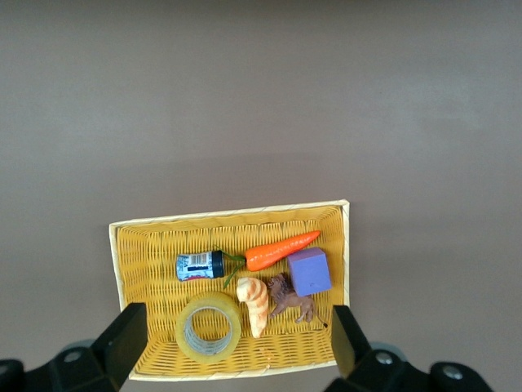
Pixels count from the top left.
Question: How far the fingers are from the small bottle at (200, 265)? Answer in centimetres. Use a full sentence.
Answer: The small bottle at (200, 265) lies roughly 38.2 cm from the fingertips.

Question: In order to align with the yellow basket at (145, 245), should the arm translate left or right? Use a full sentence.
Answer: Relative to my fingers, the yellow basket at (145, 245) is on my left.

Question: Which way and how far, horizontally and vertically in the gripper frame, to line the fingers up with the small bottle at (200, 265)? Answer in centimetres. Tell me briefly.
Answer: Go 9.1 cm left and 9.7 cm down.

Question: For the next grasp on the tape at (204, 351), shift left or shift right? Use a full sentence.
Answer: To reach the tape at (204, 351), the hand has to go left.

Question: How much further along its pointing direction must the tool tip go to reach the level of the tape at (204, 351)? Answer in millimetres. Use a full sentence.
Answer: The approach-axis offset between the TCP and the tape at (204, 351) is 354 mm.

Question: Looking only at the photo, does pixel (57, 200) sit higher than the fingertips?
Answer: Yes.

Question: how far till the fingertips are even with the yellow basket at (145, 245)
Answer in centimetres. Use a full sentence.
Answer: The forward offset of the yellow basket at (145, 245) from the gripper's fingertips along the gripper's pointing direction is 39.5 cm.

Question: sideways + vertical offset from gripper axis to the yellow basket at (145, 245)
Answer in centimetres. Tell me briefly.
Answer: You'd move 19.5 cm left and 7.2 cm down.

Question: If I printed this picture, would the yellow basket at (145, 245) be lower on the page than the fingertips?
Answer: No.

